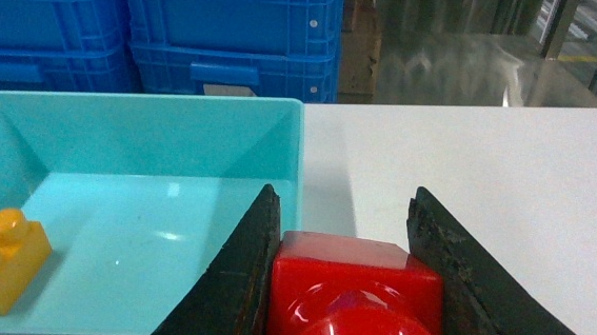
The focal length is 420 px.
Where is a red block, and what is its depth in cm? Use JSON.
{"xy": [344, 293], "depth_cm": 7.4}
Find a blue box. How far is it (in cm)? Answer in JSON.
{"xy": [172, 70], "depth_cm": 65.6}
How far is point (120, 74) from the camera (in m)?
0.654
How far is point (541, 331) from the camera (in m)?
0.063
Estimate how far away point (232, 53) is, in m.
0.630
